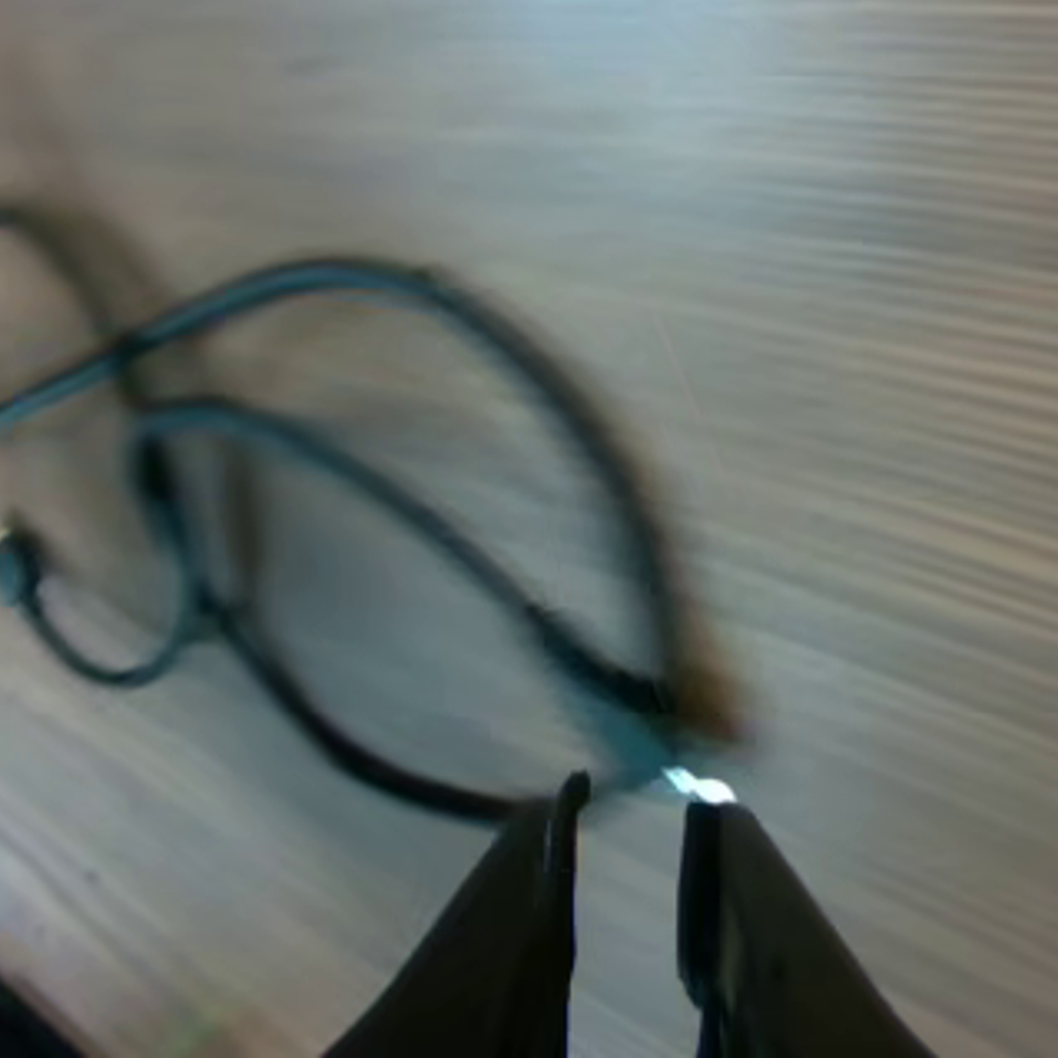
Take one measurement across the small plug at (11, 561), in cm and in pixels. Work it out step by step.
True size ≈ 2.7 cm
Edge pixels: (11, 522), (11, 605)
Size in pixels = 605 - 522 = 83 px
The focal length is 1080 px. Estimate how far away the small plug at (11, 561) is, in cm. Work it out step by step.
Distance = focal length * true size / size in pixels = 1080 * 2.7 / 83 = 35.1 cm
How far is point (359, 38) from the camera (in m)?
0.194
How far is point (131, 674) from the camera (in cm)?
32.5
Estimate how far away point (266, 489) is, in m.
0.255
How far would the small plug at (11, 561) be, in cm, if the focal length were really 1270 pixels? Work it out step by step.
Distance = focal length * true size / size in pixels = 1270 * 2.7 / 83 = 41.3 cm
